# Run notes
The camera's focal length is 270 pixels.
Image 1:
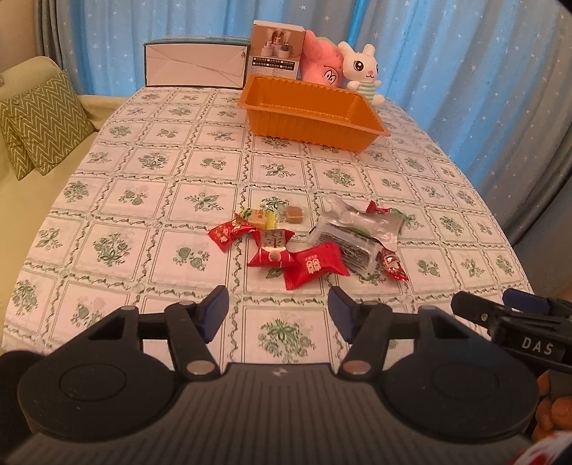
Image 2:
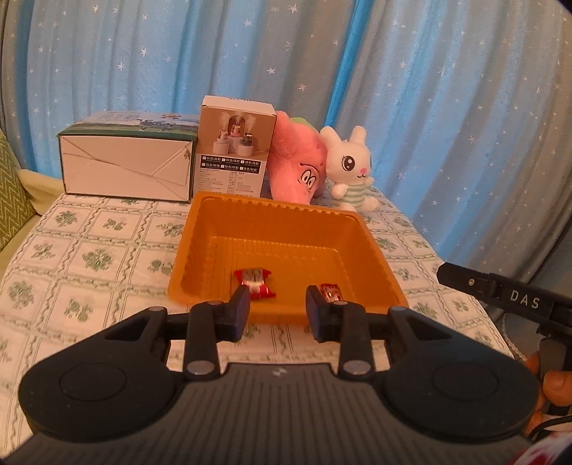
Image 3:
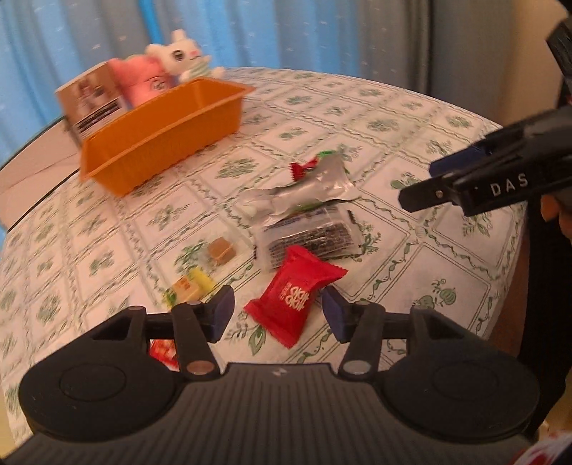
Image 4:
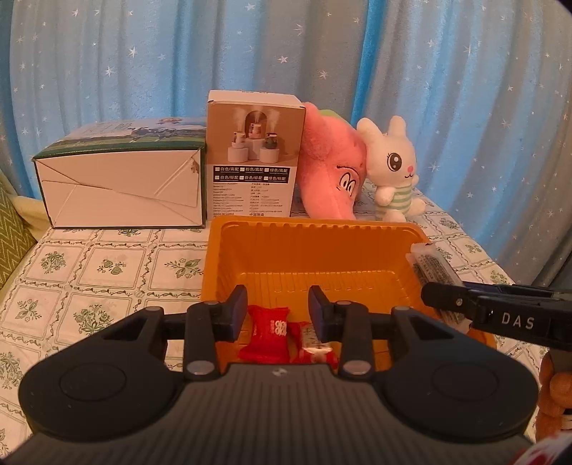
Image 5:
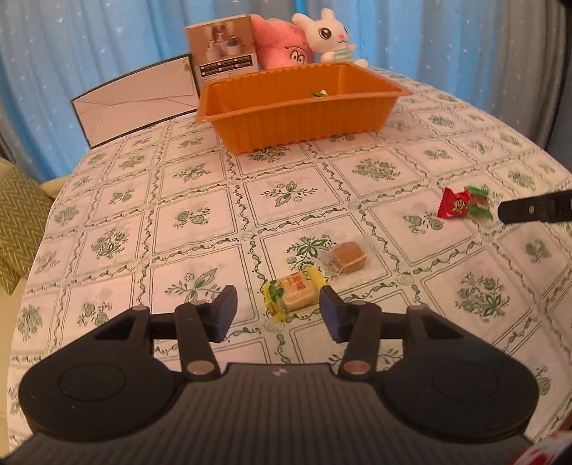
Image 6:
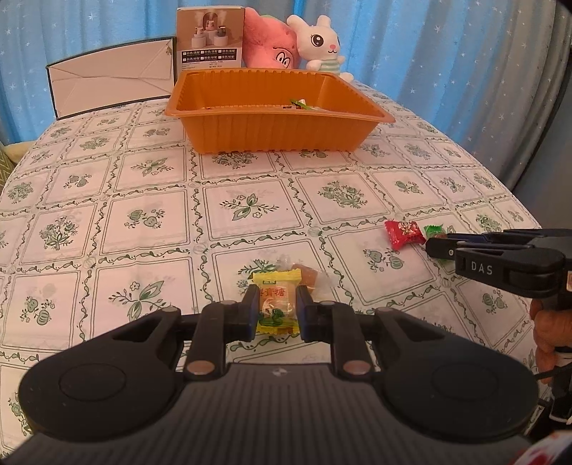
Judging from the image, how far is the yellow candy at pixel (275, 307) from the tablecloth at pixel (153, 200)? Roughly 175 mm
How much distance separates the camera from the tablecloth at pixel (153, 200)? Roughly 247 mm
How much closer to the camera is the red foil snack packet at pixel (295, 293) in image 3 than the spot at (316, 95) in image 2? 442 mm
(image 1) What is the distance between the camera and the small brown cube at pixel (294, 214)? Roughly 339 mm
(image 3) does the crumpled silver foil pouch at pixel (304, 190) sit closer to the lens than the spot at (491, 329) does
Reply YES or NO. NO
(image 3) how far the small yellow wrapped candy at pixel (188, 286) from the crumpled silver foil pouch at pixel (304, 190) Roughly 136 mm
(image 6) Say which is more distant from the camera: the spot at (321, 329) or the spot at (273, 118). The spot at (273, 118)
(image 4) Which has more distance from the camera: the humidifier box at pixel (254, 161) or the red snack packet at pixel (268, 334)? The humidifier box
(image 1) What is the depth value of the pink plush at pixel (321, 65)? Roughly 622 mm
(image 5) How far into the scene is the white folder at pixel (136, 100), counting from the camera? Roughly 447 mm
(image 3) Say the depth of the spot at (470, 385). Roughly 43 mm
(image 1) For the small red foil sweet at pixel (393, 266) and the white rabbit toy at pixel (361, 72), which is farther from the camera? The white rabbit toy
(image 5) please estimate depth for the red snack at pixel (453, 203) Roughly 205 mm
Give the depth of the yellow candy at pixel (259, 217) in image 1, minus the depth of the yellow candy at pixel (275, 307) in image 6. 178 mm
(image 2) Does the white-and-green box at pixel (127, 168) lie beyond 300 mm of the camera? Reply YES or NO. YES
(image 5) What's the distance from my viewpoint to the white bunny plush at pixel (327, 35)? Roughly 463 mm
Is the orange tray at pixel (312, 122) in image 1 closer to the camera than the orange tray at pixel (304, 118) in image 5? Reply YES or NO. NO
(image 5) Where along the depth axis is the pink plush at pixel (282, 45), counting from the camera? Roughly 489 mm
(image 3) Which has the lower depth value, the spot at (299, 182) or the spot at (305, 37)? The spot at (299, 182)
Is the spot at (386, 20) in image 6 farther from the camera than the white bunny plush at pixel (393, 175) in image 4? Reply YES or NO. YES
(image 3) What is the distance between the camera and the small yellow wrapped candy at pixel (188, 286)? Roughly 210 mm
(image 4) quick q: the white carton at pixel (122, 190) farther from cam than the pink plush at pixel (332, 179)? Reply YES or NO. NO
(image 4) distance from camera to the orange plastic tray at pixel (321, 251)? Roughly 326 mm
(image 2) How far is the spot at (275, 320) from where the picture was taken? Roughly 294 mm
